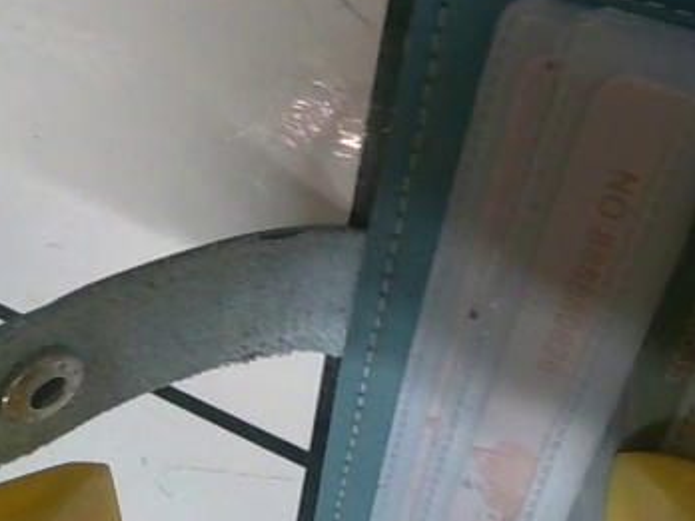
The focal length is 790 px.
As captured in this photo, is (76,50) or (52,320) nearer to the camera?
(52,320)

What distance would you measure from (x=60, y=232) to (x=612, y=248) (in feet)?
0.304

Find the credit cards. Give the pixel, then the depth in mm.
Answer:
[608, 262], 83 mm

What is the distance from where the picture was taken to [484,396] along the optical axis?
101 millimetres

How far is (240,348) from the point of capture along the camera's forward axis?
0.361ft

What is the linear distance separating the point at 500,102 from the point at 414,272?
26 mm

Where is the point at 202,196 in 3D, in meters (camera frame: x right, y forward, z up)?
(-0.022, 0.117, 0.010)

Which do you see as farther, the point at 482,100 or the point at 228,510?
the point at 228,510

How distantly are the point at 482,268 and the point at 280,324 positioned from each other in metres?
0.032

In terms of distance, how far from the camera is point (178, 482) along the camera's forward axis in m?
0.152

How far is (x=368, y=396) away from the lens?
0.114 meters

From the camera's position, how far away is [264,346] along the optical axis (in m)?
0.113

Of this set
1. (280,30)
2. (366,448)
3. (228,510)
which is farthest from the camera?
(228,510)

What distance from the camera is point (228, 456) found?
0.142m

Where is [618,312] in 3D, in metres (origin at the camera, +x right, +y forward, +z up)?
(0.029, 0.085, -0.006)

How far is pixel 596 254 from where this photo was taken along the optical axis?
0.273 feet

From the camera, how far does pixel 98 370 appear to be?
3.70 inches

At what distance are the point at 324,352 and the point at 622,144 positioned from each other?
0.056 metres
